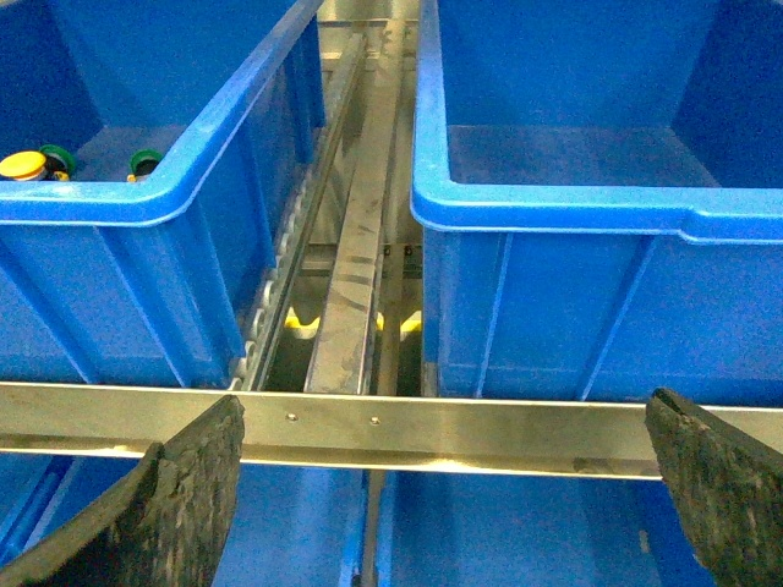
Operator: Locate any bin with one point.
Robot: (124,203)
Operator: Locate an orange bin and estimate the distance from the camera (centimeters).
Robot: not in view
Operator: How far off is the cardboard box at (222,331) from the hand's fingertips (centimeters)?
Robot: not in the image
